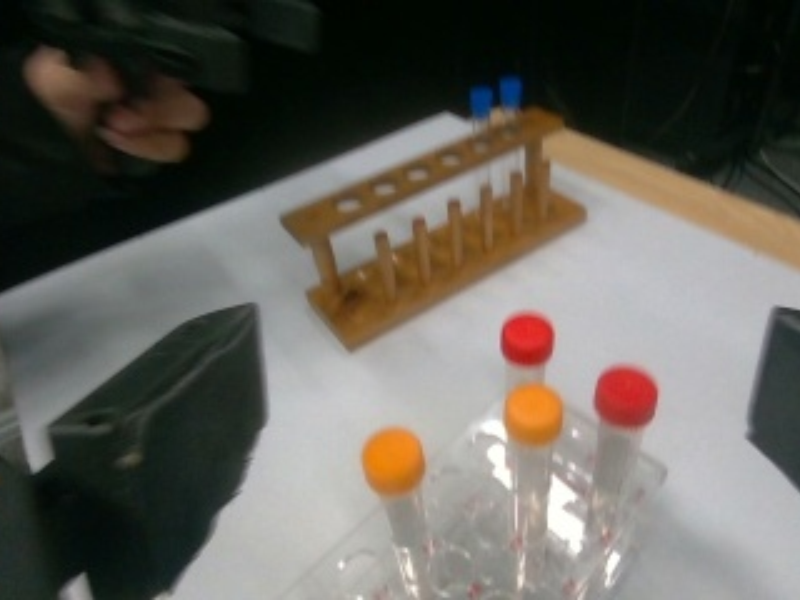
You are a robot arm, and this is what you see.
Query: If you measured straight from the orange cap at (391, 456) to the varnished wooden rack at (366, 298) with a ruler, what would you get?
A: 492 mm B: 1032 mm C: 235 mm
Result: C
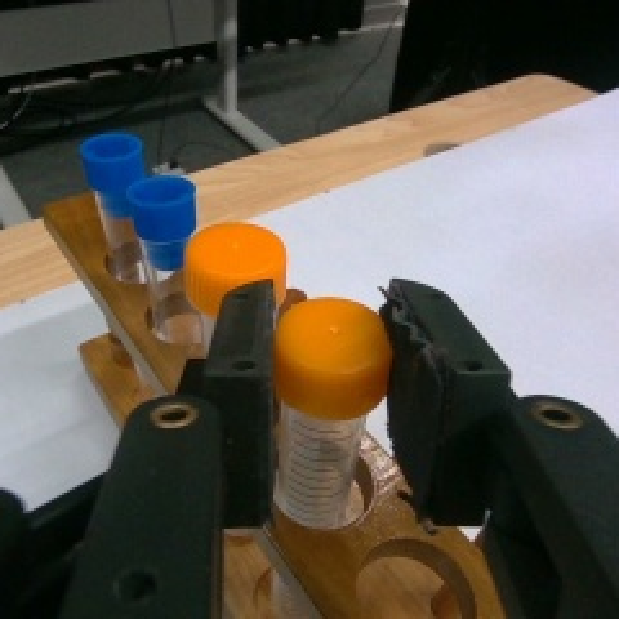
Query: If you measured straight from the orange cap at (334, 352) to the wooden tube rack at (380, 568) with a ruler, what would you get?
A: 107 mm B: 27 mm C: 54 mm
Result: C
